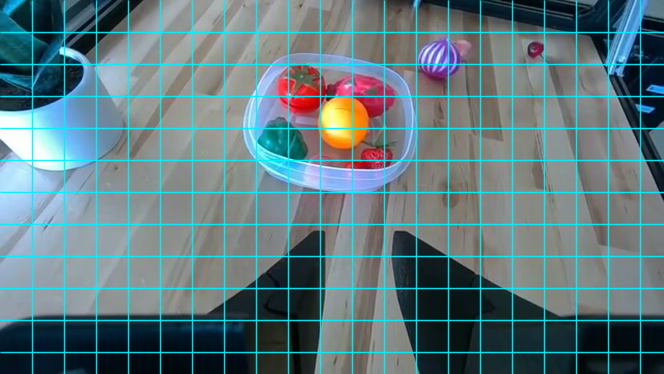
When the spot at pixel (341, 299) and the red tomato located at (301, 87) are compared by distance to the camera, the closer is the spot at pixel (341, 299).
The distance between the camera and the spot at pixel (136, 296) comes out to 26.4 centimetres.
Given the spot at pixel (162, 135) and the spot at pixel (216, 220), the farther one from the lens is the spot at pixel (162, 135).
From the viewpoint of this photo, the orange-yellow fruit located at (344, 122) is 32.8 centimetres away.
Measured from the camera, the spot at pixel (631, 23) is 51.7 centimetres away.
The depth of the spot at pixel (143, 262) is 27.9 centimetres.
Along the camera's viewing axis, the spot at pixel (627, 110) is 46.3 centimetres out.
